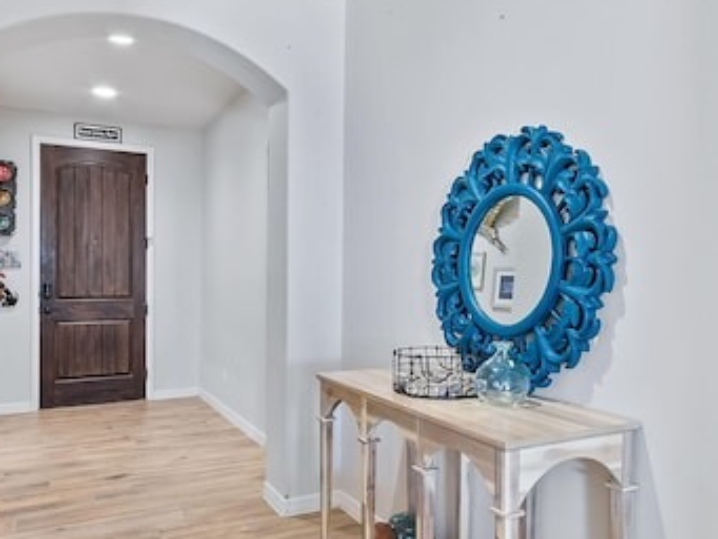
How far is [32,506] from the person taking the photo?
3.37m

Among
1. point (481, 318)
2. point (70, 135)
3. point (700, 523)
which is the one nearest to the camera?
point (700, 523)

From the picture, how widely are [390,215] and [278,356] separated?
3.23 ft

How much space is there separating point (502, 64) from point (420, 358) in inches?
41.7

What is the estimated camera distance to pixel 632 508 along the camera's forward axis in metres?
1.57

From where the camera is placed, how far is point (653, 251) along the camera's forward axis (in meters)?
1.56

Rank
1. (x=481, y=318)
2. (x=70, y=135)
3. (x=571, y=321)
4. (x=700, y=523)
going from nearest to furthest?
(x=700, y=523), (x=571, y=321), (x=481, y=318), (x=70, y=135)

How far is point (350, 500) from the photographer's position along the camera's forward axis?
3156mm

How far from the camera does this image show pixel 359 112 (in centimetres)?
312

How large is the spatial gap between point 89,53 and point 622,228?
356cm

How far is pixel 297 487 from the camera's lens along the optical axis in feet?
10.5

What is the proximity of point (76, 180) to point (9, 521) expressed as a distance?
3.36m

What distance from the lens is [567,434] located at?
4.89 ft

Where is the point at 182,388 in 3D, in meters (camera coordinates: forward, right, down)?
(6.10, -1.65, 1.13)

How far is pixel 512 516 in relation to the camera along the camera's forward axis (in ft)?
4.70

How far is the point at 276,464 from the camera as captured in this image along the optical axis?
329cm

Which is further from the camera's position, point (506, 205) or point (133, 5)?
point (133, 5)

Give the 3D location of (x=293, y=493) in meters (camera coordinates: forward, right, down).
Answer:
(3.20, -0.32, 1.13)

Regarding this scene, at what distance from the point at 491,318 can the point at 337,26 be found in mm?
1948

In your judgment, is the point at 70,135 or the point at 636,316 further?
the point at 70,135

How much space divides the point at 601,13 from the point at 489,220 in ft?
2.35

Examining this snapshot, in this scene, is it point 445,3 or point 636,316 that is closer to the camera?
point 636,316

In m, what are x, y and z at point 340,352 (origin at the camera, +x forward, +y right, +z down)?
(3.25, -0.09, 0.43)
